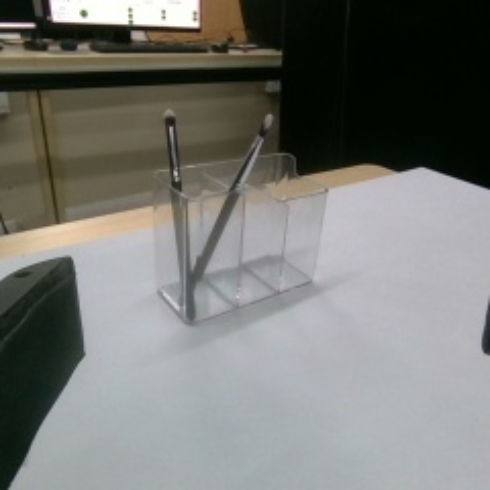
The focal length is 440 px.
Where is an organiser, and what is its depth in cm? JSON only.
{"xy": [262, 262], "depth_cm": 33.8}
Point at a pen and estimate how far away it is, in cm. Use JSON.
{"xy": [252, 154], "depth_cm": 29.1}
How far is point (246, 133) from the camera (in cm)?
189.7
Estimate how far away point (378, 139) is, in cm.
147.0
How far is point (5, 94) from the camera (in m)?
1.243
